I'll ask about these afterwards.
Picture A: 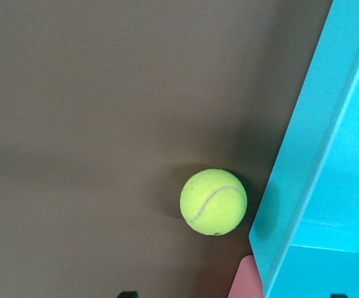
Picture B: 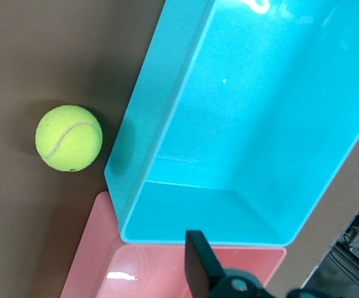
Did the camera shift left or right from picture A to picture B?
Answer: right
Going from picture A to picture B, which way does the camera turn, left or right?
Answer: right
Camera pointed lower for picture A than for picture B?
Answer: no
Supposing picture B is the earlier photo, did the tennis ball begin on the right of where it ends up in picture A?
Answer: no
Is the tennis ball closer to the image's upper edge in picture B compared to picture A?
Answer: yes
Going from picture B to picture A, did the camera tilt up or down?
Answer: up
